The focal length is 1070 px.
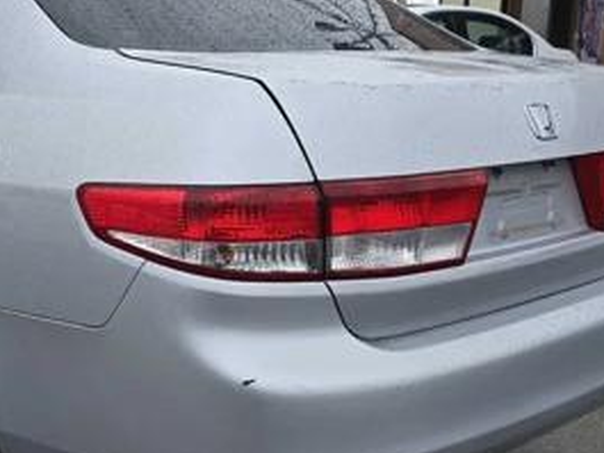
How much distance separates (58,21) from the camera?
7.80 ft

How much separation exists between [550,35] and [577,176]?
12657 millimetres

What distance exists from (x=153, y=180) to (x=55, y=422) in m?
0.55

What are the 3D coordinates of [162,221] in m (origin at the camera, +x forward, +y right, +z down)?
(1.93, -0.25, -0.01)

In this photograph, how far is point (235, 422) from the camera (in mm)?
1893

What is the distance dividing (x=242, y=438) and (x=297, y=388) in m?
0.13

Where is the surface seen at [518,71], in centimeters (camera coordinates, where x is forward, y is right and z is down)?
(264, 50, -36)

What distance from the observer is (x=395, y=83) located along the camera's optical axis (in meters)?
2.22

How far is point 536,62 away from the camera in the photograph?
116 inches

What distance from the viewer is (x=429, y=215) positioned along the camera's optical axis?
2.14 metres

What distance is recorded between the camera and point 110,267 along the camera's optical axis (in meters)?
1.97

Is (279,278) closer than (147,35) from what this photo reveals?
Yes

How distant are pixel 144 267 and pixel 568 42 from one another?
1360 centimetres

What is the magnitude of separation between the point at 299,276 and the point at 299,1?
4.23 feet

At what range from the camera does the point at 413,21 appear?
345 centimetres

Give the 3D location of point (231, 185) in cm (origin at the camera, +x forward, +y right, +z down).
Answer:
(192, -13, -7)

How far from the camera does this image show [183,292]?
1904mm

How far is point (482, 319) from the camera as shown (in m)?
2.31

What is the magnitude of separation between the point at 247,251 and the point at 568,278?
96 cm

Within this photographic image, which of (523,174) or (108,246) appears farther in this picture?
(523,174)
